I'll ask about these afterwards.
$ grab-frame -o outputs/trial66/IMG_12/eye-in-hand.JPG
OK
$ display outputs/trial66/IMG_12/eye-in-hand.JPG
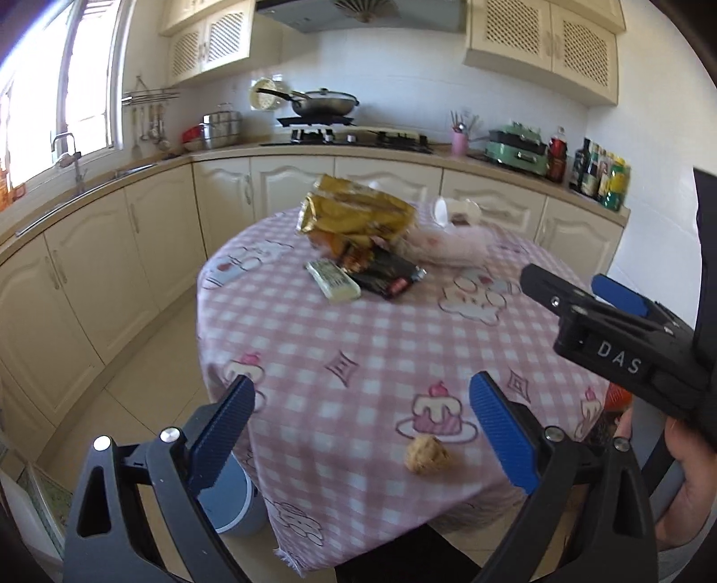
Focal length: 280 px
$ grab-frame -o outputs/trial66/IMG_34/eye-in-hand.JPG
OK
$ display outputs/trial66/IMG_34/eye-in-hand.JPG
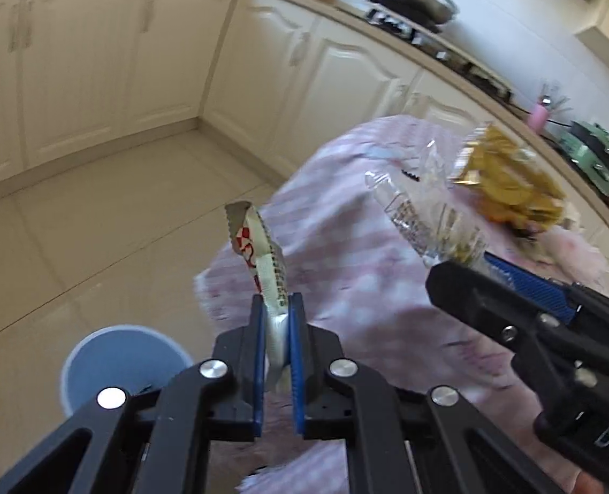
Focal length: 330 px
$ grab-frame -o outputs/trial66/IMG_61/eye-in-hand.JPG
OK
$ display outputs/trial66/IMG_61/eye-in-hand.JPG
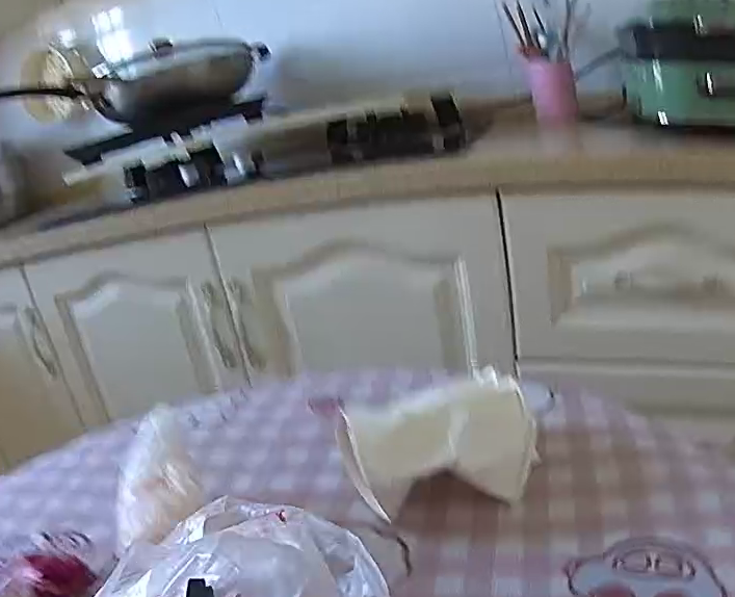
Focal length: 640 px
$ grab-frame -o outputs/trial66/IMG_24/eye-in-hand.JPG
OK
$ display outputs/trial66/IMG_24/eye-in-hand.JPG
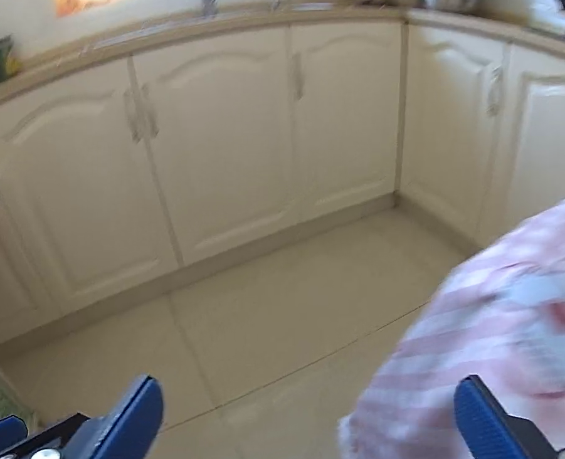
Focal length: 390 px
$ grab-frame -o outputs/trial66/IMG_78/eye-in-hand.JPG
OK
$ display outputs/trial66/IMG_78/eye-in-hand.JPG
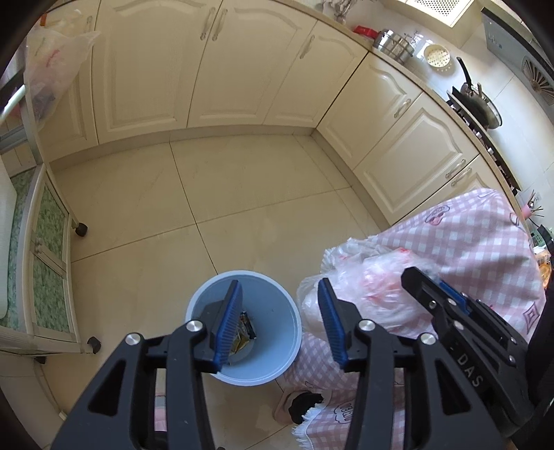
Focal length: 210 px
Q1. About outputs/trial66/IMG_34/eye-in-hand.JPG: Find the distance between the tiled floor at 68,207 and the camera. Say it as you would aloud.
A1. eight hundred ninety-three millimetres

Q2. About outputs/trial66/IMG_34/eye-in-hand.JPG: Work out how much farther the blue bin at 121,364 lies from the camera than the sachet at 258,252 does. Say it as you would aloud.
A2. four hundred fifty millimetres

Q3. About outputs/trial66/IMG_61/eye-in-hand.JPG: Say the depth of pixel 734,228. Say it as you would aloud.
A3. six hundred seventy-two millimetres

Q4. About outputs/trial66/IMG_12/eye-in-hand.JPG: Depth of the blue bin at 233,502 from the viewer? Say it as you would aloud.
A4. five hundred sixty-one millimetres

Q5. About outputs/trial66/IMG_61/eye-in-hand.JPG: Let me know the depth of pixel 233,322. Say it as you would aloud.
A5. nine hundred forty millimetres

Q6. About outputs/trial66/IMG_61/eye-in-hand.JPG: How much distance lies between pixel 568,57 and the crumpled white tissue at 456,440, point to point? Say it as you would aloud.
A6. nine hundred ninety-four millimetres

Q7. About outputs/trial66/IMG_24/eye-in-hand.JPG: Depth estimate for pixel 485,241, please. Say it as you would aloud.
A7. one thousand one hundred thirty-six millimetres

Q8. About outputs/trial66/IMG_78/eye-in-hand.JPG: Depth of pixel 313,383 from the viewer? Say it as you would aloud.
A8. three hundred forty-seven millimetres

